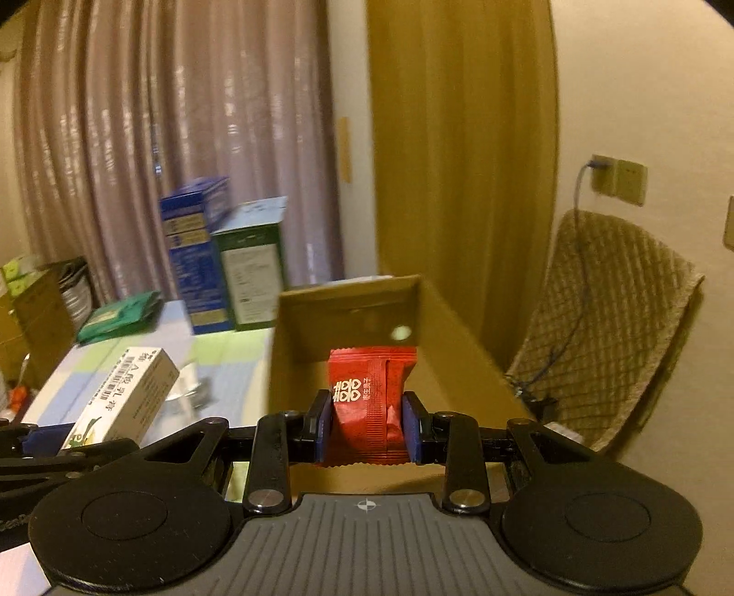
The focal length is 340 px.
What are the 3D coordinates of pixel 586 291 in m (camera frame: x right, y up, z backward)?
(0.499, 0.060, -0.663)

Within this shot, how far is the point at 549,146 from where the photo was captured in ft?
2.375

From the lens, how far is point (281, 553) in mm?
43

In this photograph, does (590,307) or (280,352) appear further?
(590,307)

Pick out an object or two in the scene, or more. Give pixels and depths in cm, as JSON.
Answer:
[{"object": "cardboard box", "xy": [459, 330], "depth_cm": 37.7}, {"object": "red packet", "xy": [369, 394], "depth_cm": 13.2}]

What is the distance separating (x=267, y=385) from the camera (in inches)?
12.17

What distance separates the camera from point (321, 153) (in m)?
1.368

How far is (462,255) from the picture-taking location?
835 mm

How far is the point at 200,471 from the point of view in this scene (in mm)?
62

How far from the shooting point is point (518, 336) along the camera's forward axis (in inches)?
39.71

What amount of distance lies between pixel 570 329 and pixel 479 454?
79.9 centimetres

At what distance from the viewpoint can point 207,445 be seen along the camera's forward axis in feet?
0.246

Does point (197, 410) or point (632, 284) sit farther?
point (632, 284)

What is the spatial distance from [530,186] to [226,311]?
781mm

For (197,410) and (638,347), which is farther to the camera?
(638,347)

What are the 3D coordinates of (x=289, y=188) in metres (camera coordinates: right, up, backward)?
(-0.338, 0.572, -1.425)

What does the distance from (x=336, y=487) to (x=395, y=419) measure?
0.831 ft

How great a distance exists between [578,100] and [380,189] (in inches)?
22.15
